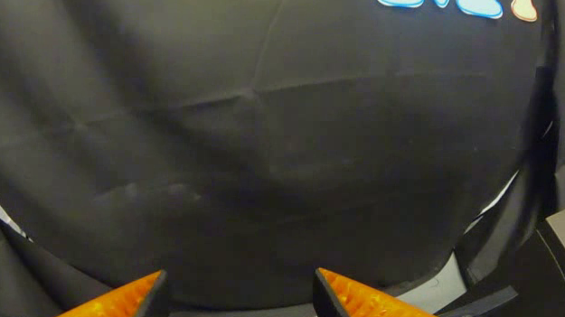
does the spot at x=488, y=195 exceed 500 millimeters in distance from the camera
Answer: yes
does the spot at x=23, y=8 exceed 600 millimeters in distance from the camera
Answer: no
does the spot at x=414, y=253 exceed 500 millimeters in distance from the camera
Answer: yes
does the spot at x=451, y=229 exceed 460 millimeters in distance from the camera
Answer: yes
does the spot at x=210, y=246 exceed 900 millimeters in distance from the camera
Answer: no
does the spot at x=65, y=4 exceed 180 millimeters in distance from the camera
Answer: yes
